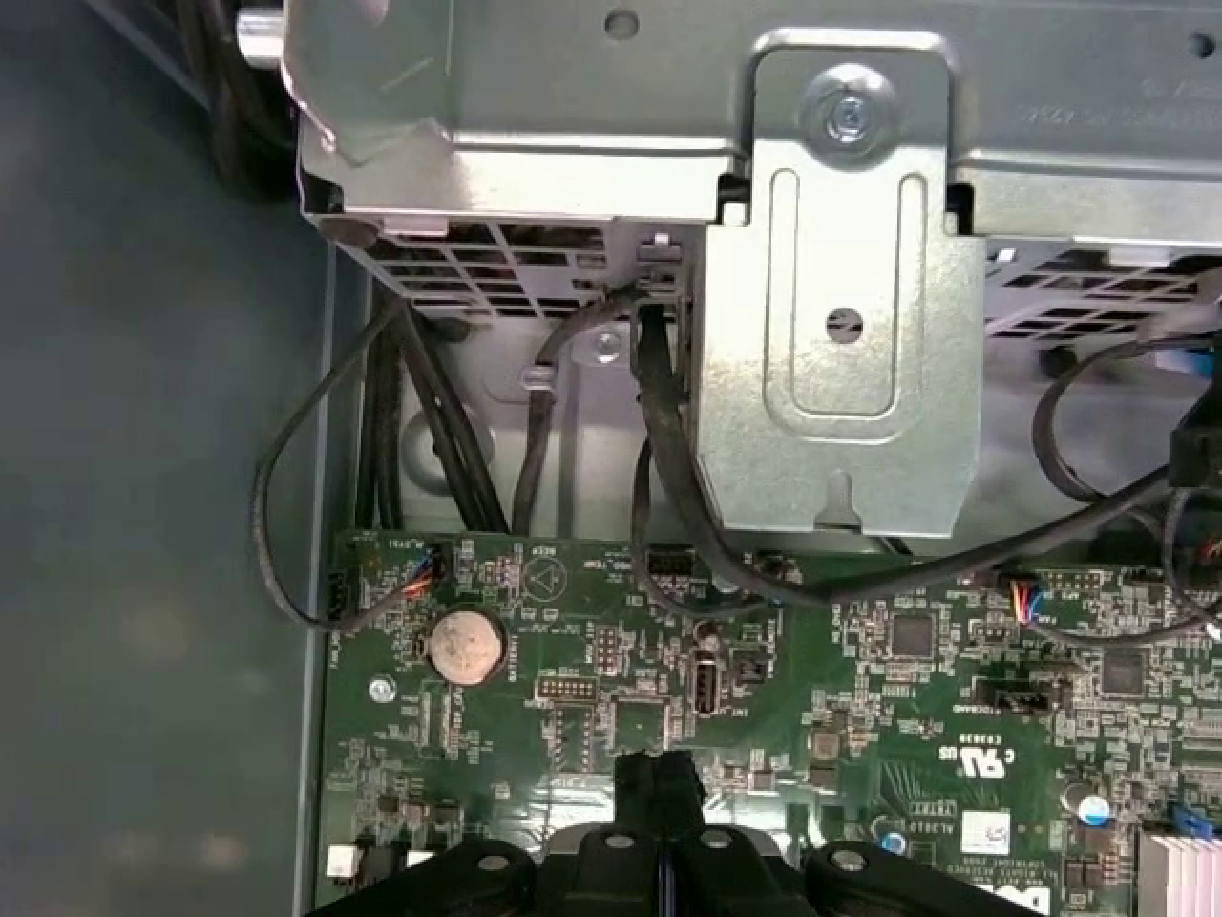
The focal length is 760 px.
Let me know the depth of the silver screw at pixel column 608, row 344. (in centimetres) 22.3
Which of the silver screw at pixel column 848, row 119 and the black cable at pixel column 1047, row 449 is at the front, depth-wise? silver screw
